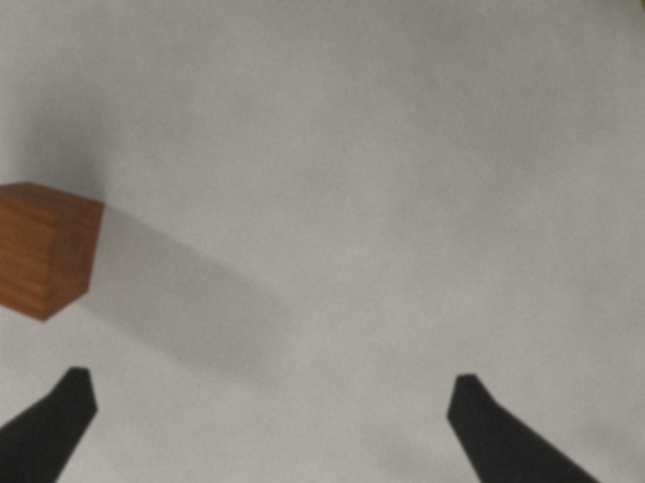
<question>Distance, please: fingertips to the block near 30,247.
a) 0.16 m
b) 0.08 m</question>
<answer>b</answer>
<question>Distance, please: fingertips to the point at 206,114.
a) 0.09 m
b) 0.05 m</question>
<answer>a</answer>
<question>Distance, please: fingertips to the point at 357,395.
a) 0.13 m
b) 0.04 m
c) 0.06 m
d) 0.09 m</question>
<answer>c</answer>
